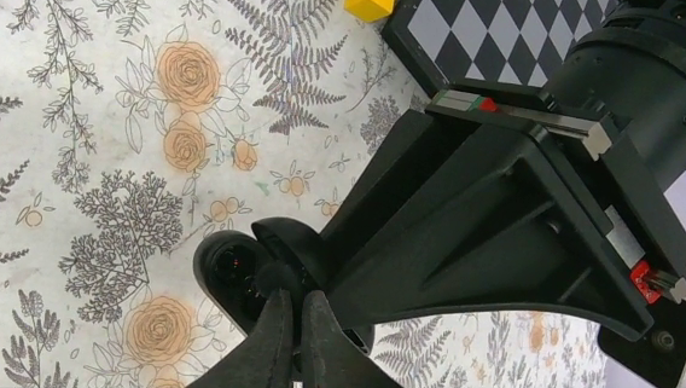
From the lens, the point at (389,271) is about 16.5 cm away.
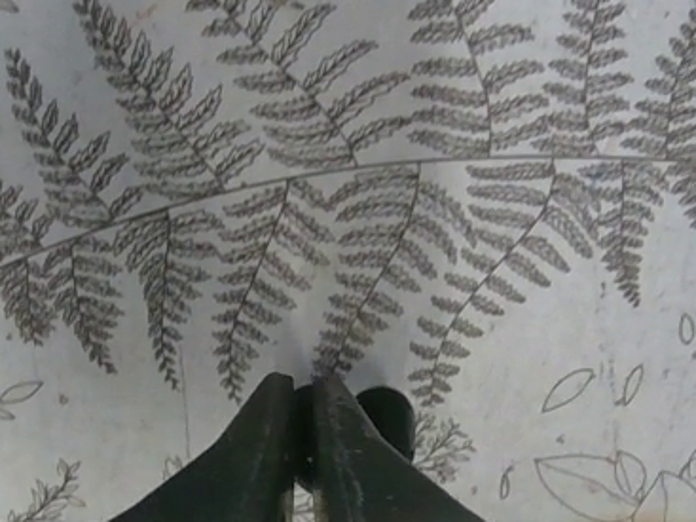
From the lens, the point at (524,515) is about 17.4 cm away.
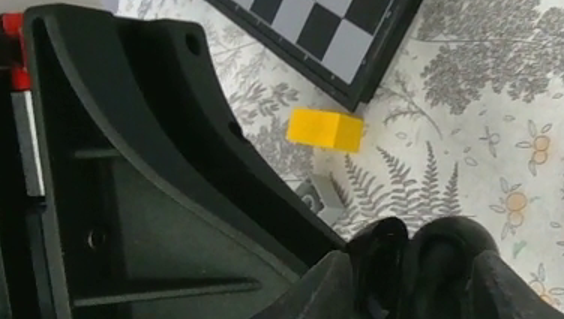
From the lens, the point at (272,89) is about 54.4 cm away.
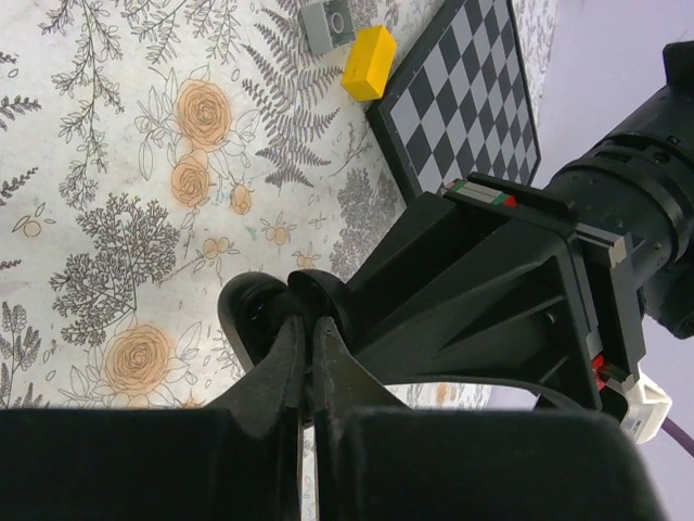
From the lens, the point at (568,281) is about 16.0 cm away.
